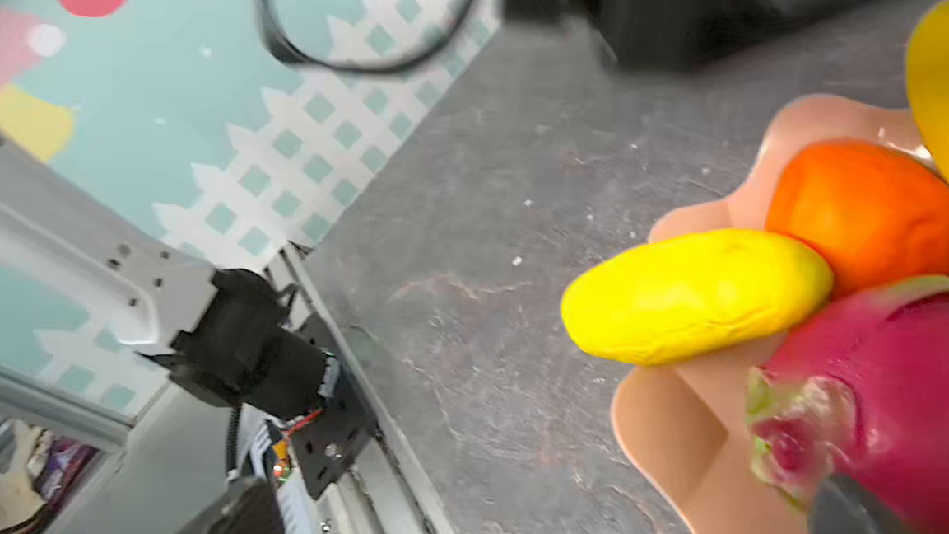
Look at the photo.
Q1. In the camera image, which way should you move to go from the yellow mango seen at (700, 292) toward the round orange seen at (858, 199), left or right?
A1. right

Q2. To keep the round orange seen at (858, 199) from colliding with the yellow mango, which sideways direction in the image should it not be moved, right or left?
A2. left

